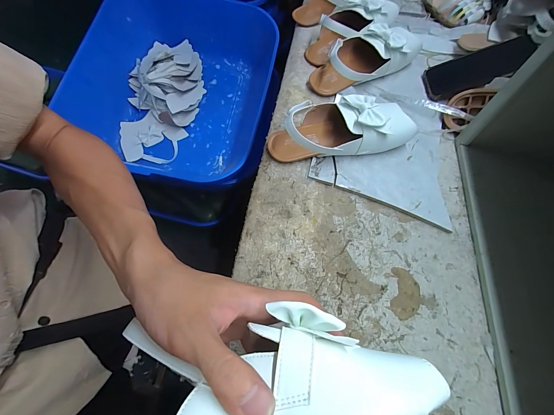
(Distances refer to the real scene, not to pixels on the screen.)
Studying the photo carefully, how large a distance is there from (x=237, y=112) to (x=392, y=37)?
549mm

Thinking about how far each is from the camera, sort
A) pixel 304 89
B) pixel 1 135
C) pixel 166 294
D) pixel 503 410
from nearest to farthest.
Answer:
1. pixel 166 294
2. pixel 1 135
3. pixel 503 410
4. pixel 304 89

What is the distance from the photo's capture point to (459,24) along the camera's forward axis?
0.526 m

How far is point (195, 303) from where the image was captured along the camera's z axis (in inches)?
6.85

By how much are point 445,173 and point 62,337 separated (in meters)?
0.576

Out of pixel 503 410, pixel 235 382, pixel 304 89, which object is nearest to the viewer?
pixel 235 382

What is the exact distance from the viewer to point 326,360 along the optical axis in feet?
0.508

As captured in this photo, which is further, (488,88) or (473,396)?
(488,88)

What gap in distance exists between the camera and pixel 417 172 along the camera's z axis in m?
0.395

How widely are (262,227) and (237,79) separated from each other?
734 mm

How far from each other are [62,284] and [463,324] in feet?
1.710

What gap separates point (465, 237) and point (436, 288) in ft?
0.284

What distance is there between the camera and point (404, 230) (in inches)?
14.18

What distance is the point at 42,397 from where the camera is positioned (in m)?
0.341

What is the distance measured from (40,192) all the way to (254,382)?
18.00 inches

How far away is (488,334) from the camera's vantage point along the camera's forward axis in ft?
0.993

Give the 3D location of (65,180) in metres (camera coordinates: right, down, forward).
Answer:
(-0.218, -0.028, 0.276)

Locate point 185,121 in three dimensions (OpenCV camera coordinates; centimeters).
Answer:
(-28.5, -26.9, 83.5)

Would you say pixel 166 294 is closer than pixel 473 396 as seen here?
Yes

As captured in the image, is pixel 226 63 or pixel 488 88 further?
pixel 226 63

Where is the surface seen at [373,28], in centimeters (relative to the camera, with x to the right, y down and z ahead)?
(15.9, -29.5, 44.1)

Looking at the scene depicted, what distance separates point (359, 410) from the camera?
0.136 meters

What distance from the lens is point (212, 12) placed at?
0.821m
